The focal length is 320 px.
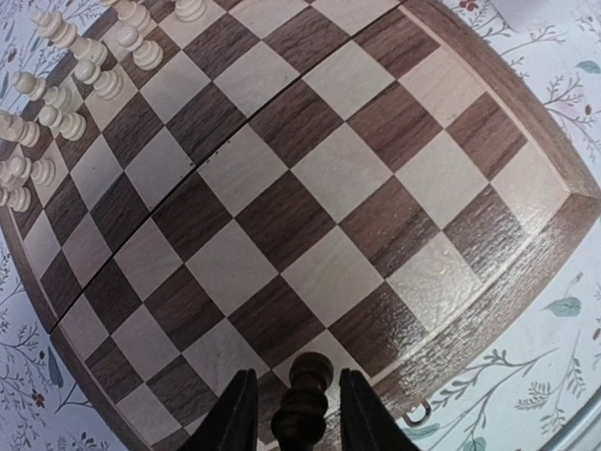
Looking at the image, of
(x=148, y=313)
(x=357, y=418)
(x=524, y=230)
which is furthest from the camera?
(x=148, y=313)

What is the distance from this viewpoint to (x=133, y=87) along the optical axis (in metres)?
0.14

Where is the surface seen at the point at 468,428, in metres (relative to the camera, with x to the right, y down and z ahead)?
(0.094, 0.115, 0.135)

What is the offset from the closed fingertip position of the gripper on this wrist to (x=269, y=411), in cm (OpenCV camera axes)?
(-1.3, 3.3, 3.3)

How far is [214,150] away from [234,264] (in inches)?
1.96

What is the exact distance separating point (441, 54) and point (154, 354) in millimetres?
195

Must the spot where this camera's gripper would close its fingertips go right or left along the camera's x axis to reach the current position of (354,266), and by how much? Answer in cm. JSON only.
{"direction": "right", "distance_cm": 2.2}

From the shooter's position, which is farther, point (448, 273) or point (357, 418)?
point (448, 273)

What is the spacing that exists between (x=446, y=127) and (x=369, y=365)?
0.10 m

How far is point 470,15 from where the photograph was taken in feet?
0.48

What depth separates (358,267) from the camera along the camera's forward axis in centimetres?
12.5

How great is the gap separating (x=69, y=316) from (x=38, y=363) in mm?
102

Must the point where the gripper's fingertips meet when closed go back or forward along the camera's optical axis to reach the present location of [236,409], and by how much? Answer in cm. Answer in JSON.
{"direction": "back", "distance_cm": 2.4}

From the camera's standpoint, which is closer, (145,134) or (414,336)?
(414,336)

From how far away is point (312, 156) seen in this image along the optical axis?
12.9 centimetres

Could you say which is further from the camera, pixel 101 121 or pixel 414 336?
pixel 101 121

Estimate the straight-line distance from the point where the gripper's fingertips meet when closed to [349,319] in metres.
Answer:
0.04

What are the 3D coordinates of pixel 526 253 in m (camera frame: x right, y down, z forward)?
(0.099, 0.014, 0.115)

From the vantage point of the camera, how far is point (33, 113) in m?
0.16

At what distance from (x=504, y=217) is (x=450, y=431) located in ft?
0.39

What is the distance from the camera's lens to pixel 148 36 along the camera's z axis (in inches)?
5.71

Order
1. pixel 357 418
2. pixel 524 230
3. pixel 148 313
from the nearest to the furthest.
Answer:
pixel 357 418, pixel 524 230, pixel 148 313

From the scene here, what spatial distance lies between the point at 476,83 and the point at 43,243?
0.803ft

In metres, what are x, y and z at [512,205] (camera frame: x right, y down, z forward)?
(0.092, -0.007, 0.117)

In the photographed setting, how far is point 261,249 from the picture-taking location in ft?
0.43

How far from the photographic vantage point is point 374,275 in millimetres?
124

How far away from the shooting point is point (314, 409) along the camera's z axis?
81mm
